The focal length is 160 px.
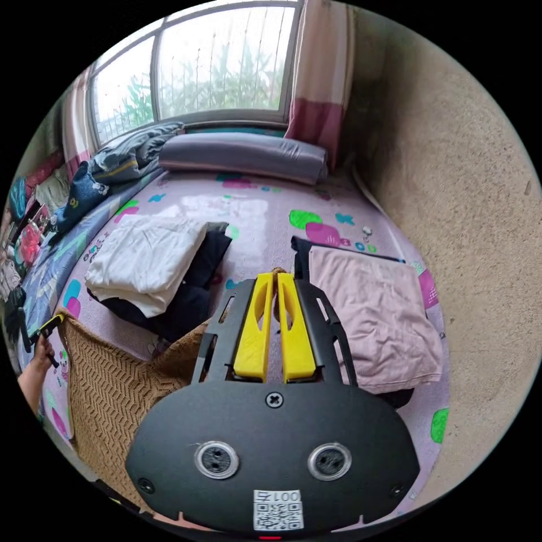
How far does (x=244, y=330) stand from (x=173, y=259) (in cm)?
33.9

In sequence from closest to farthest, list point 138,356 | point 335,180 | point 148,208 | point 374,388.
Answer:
1. point 374,388
2. point 138,356
3. point 148,208
4. point 335,180

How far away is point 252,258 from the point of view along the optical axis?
1.731 ft

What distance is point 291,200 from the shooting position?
749 mm

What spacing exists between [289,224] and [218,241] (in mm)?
313

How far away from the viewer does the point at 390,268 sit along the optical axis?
37.9 centimetres

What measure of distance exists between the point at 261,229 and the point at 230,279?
0.245 metres

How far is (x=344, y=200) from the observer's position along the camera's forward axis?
85.4 centimetres

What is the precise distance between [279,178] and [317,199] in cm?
26.9

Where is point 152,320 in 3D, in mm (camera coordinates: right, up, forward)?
(-266, -99, 285)

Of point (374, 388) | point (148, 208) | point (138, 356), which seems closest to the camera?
point (374, 388)

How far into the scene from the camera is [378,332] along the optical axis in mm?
243

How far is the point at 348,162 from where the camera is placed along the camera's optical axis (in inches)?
41.16

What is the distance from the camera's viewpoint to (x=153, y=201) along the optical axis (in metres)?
0.665

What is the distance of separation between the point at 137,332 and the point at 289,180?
3.385 feet

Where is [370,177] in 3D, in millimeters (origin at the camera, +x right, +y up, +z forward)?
(694, 694, 870)

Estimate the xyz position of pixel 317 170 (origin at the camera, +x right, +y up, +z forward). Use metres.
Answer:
(0.254, 0.593, 0.765)

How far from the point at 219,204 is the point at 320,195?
0.562 metres

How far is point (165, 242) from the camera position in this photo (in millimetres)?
351

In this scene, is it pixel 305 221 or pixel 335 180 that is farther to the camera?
pixel 335 180

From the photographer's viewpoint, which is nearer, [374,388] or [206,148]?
[374,388]

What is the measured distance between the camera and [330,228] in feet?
2.243

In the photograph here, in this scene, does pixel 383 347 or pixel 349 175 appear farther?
pixel 349 175
